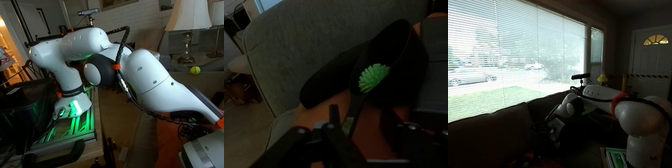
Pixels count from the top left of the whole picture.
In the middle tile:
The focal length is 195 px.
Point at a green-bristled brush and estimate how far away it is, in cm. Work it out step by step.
Location: (374, 77)
Edges: (360, 88), (383, 64)
Size in the image = √((383 − 360)² + (88 − 64)²) = 33 px
Physical size ≈ 3.4 cm
Distance = focal length × physical size / size in the image = 195 × 3.4 / 33 = 20.1 cm
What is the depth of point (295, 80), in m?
0.55
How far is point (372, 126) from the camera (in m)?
0.18
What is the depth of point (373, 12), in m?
0.45
